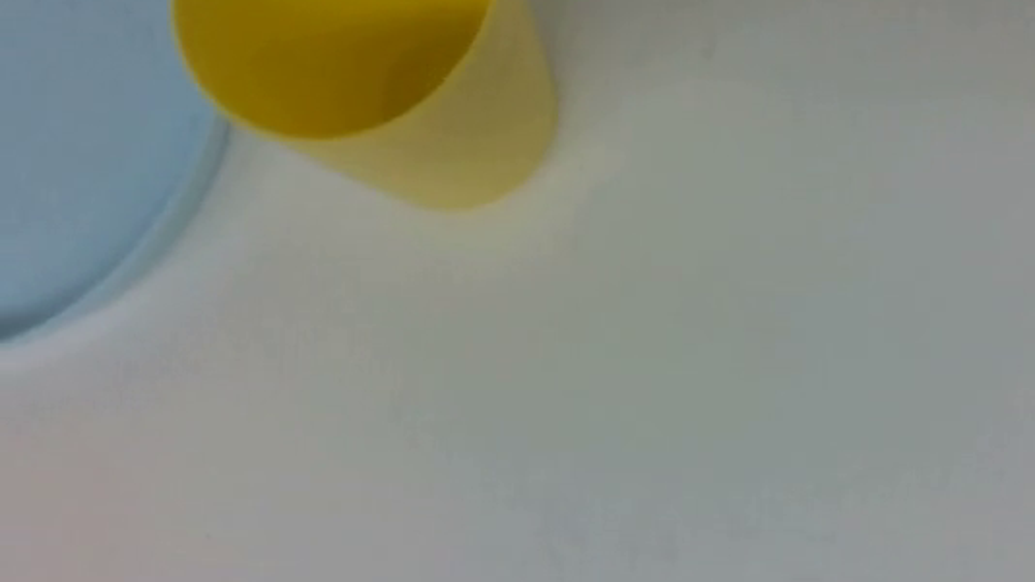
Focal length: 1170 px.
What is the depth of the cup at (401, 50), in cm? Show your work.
Real span ≈ 8.9 cm
Endpoints: (181, 50), (541, 50)
Span in pixels = 541 − 181 = 360 px
Distance = focal length × real span / span in pixels = 1170 × 8.9 / 360 = 28.9 cm
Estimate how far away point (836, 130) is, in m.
0.336
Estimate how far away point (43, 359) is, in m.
0.374
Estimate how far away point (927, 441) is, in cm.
31.9
